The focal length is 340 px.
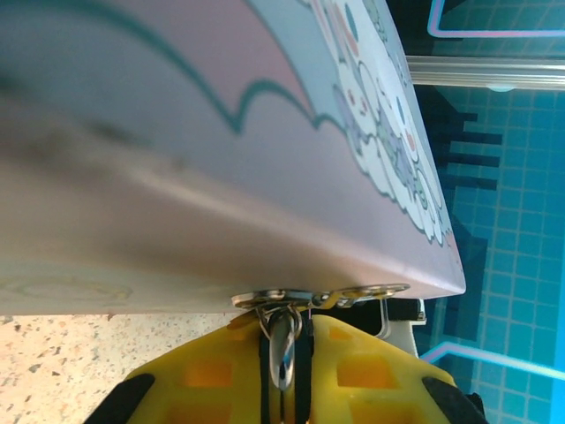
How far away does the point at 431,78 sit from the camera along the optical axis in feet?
2.179

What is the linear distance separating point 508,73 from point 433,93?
127 millimetres

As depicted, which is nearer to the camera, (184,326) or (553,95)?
(184,326)

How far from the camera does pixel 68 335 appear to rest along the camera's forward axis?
0.147 metres

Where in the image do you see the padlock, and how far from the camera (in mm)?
(285, 349), 65 mm

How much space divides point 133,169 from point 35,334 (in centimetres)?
13.6

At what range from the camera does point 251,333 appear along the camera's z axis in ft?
0.259

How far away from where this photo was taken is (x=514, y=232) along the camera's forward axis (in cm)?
59.0

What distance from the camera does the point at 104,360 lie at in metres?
0.170

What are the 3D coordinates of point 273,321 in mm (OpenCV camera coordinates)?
(-2, 23, 72)

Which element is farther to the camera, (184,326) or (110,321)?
(184,326)

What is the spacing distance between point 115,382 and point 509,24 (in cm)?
70.4

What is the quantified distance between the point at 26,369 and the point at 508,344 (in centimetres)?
65.4

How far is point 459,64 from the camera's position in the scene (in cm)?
64.1

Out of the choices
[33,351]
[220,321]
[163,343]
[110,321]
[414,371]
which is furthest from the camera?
[220,321]

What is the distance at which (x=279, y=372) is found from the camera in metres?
0.062

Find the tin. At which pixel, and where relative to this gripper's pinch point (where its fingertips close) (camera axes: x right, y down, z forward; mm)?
[222, 132], offset (-9, -45, -47)

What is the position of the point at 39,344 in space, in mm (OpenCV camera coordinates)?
(-96, 53, 135)

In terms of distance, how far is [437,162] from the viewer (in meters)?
0.652
